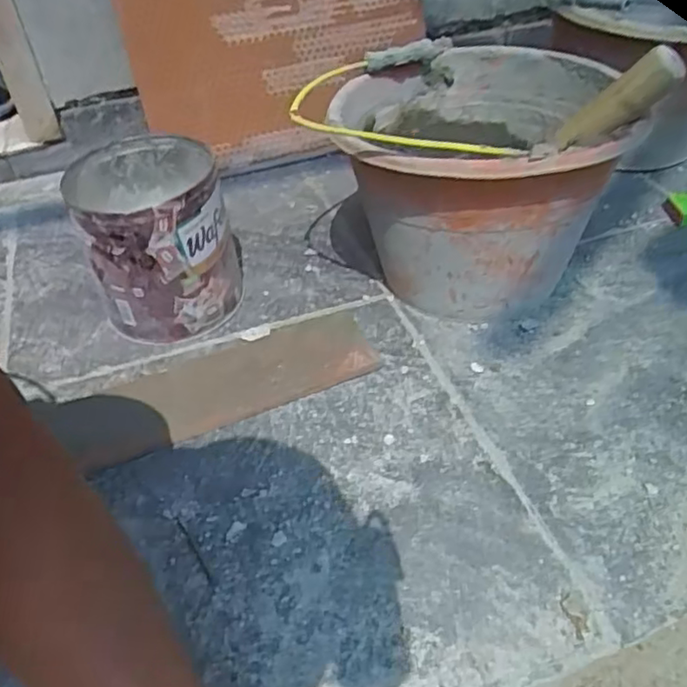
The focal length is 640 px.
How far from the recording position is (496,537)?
18.75 inches

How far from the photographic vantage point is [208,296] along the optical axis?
0.64 m

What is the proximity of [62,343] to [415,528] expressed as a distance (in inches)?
16.43

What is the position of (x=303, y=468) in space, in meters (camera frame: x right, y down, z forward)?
(-0.033, 0.103, 0.528)

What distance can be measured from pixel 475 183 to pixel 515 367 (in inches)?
7.37

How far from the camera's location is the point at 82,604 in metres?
0.29

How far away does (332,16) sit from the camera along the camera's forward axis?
85.4 centimetres

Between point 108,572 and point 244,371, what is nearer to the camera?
point 108,572

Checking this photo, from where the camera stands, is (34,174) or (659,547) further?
(34,174)

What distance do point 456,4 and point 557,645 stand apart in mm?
923

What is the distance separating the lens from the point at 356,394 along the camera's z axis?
0.59 meters

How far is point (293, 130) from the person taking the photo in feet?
3.00

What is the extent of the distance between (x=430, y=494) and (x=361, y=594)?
98mm

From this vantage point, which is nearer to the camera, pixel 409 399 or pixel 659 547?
pixel 659 547

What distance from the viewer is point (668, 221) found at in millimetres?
768

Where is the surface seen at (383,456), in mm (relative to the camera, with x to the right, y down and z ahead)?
(33, 94, 533)

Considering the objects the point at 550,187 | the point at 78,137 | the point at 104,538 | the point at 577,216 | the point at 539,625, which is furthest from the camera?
the point at 78,137

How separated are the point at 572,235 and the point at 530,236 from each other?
3.00 inches

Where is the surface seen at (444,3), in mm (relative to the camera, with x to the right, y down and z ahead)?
(158, -529, 995)

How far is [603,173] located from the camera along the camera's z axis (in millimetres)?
534

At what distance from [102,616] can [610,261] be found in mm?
630

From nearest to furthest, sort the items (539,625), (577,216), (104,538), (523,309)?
1. (104,538)
2. (539,625)
3. (577,216)
4. (523,309)

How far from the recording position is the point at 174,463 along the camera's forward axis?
54.1 cm
